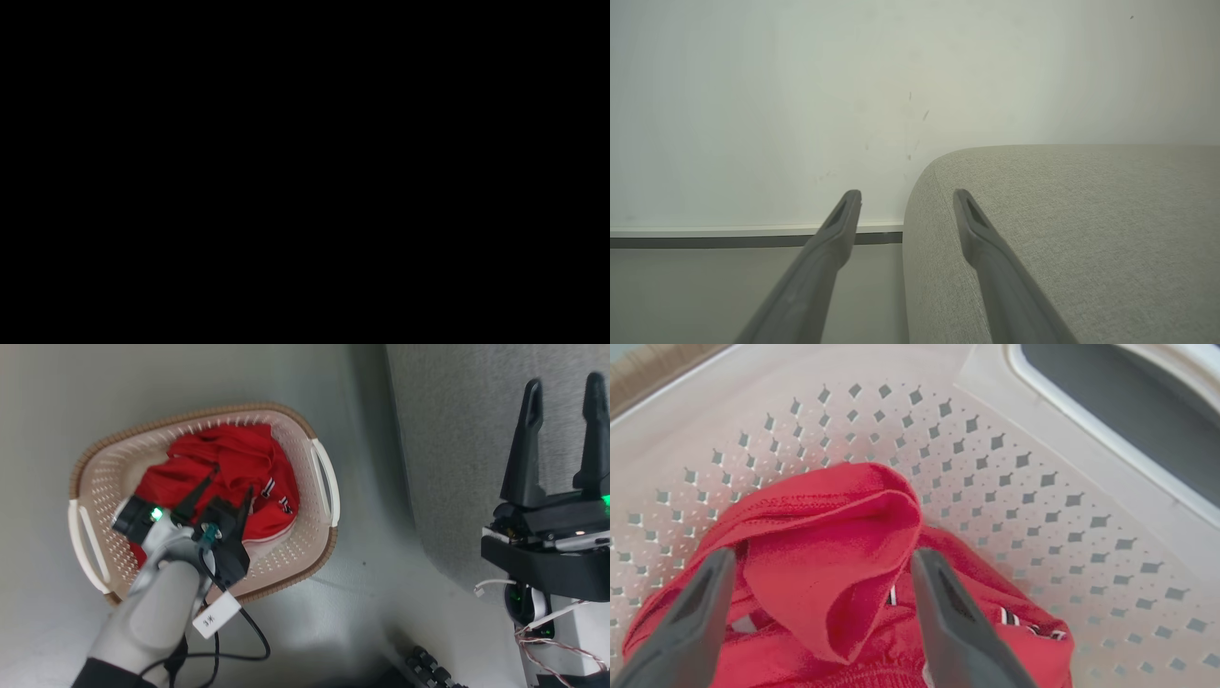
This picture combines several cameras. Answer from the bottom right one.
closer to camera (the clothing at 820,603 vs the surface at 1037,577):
the clothing at 820,603
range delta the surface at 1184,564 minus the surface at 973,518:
-53 mm
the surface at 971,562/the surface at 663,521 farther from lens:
the surface at 971,562
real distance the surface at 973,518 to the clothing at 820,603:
108 mm
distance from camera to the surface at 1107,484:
193 mm
